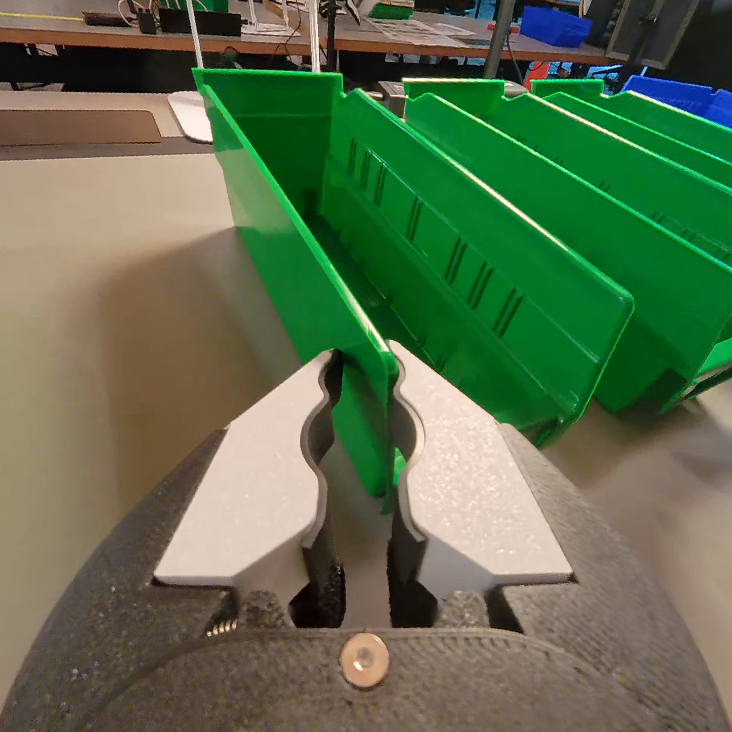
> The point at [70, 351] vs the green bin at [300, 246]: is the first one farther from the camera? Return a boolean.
True
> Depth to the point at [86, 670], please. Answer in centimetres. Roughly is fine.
5 centimetres.
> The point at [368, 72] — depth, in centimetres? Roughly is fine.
176 centimetres.
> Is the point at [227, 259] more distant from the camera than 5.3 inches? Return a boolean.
True
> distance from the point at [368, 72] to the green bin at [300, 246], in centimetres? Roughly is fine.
199 centimetres.
